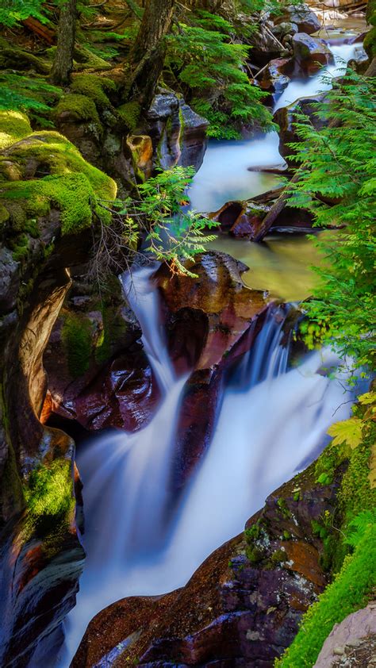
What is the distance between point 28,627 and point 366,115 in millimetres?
6682

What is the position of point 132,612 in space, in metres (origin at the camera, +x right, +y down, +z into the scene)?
(-0.54, 2.70, 4.44)

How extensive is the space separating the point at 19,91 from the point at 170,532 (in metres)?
6.17

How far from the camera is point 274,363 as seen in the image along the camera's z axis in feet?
23.5

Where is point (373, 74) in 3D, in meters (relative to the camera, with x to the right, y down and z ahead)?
(3.51, -4.92, 8.66)

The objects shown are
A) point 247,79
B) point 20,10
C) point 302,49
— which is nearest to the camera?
point 20,10

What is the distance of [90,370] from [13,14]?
13.9ft

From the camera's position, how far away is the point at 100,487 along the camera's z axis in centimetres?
621

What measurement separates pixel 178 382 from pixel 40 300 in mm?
3255

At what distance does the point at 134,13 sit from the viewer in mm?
8273

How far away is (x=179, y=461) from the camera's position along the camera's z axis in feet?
20.9

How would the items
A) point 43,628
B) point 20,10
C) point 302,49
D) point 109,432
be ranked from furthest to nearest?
point 302,49 > point 109,432 > point 43,628 > point 20,10

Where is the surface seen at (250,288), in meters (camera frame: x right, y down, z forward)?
(1.01, -0.74, 7.42)

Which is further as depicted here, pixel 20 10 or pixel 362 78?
pixel 362 78

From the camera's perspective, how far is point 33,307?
4.19m

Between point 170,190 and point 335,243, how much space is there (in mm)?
1903

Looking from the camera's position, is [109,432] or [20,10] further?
[109,432]

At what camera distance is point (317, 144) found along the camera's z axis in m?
5.23

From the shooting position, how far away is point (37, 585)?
4176 millimetres

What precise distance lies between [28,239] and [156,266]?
5419 millimetres

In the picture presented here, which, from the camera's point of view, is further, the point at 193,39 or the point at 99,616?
the point at 193,39

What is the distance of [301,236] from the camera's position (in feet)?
34.8

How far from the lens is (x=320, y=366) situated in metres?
7.05
